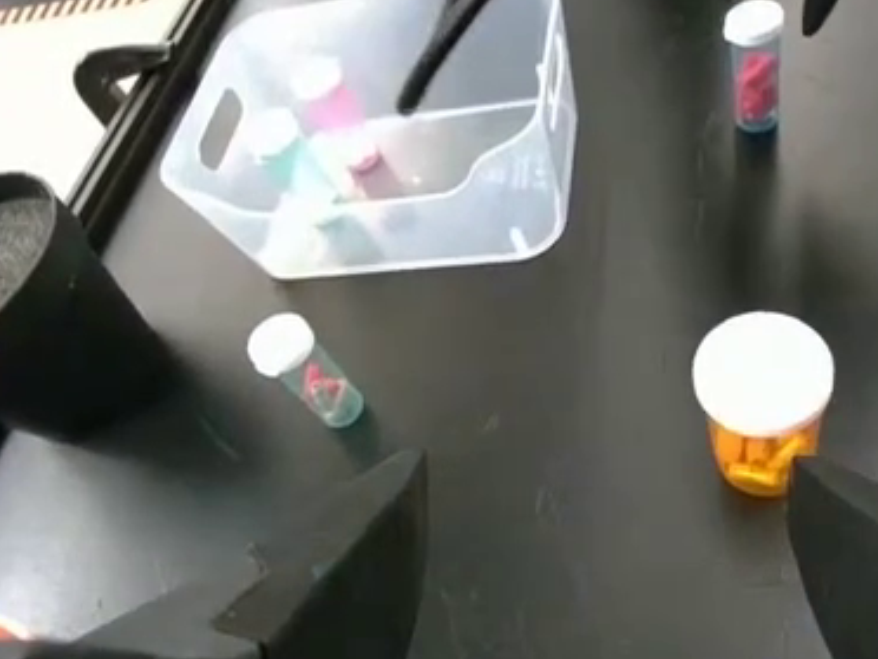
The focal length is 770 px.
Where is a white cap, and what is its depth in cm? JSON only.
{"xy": [763, 364], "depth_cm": 25.4}
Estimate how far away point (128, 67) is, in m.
0.553
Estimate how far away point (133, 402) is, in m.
0.404
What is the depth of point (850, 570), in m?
0.088
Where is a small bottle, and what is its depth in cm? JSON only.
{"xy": [286, 355], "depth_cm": 31.7}
